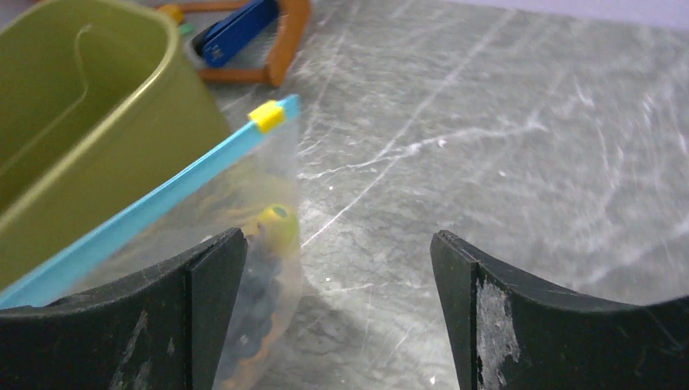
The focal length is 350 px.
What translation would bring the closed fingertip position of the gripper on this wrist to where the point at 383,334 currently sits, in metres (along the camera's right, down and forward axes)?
(0.037, 0.114, 0.181)

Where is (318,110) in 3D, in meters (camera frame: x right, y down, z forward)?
(-0.044, -0.113, 0.483)

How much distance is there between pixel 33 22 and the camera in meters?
0.426

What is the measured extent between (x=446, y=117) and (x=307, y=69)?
224 mm

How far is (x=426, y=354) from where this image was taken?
1.032ft

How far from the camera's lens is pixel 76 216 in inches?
12.00

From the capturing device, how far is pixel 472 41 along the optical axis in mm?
490

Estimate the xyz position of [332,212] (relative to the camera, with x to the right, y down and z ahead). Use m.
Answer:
(-0.021, 0.022, 0.402)

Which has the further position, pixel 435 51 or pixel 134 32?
pixel 435 51

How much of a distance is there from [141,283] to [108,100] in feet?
1.850

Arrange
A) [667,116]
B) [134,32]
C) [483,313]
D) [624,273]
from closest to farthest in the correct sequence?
[483,313] < [624,273] < [667,116] < [134,32]

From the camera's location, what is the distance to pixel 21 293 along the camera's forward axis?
130 millimetres

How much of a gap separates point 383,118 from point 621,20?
334 mm

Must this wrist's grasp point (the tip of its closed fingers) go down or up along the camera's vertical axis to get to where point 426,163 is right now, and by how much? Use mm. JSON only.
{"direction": "up", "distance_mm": 53}

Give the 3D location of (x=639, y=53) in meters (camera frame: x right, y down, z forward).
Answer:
(0.353, -0.171, 0.426)

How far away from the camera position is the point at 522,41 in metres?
0.472

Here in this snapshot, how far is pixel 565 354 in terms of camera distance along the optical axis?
0.189 feet

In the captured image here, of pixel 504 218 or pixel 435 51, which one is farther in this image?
pixel 435 51

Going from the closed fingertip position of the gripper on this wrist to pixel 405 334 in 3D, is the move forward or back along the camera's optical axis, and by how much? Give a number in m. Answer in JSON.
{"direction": "forward", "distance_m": 0.177}

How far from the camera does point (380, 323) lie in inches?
13.18

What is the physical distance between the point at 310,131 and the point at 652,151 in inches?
15.13

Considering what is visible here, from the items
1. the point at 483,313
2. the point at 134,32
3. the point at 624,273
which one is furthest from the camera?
the point at 134,32

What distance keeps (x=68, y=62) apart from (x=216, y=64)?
0.622 feet

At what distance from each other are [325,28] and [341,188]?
11.84 inches

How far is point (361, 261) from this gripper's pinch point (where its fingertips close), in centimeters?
22.6

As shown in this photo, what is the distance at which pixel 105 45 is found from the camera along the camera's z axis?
471 mm

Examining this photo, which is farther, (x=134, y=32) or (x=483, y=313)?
(x=134, y=32)
